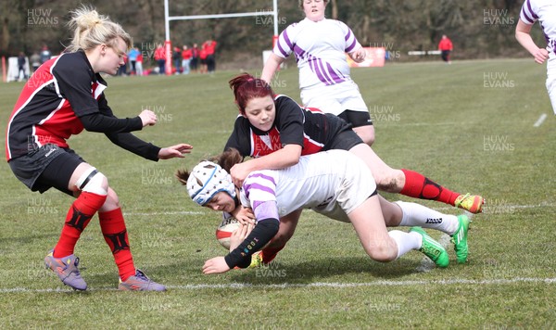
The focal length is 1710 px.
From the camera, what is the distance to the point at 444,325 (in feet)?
28.5

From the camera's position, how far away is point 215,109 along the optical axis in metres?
41.9

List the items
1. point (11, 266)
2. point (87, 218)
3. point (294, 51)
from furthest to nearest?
point (294, 51)
point (11, 266)
point (87, 218)

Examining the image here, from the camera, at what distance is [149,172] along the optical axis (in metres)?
22.3

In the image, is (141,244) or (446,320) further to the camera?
(141,244)

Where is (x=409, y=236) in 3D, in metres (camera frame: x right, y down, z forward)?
(0.86, 0.47, 11.17)

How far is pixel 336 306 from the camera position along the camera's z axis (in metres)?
9.58

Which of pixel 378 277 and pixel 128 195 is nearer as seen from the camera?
pixel 378 277

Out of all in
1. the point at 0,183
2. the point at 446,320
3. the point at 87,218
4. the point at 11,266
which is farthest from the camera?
the point at 0,183

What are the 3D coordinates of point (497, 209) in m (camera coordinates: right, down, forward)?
(2.01, 0.41, 15.72)

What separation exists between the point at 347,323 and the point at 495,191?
918cm

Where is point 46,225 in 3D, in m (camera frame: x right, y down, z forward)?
(-2.15, 0.56, 15.90)

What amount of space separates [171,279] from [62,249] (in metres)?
1.08

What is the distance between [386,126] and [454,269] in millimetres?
21488

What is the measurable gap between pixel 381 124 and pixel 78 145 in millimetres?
6646

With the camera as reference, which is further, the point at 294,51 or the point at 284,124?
the point at 294,51

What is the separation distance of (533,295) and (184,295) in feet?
7.05

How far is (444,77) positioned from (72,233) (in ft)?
180

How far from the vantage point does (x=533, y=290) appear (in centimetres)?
984

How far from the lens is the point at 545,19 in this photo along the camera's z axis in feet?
47.2

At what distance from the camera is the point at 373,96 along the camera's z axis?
156ft

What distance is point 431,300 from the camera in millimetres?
9625

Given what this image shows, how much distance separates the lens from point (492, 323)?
8625 millimetres
